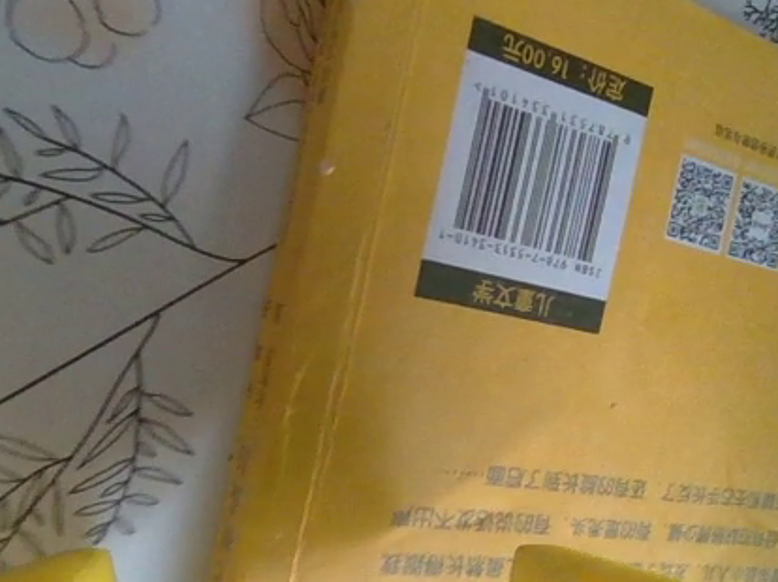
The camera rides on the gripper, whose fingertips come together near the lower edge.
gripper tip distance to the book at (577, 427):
4.9cm
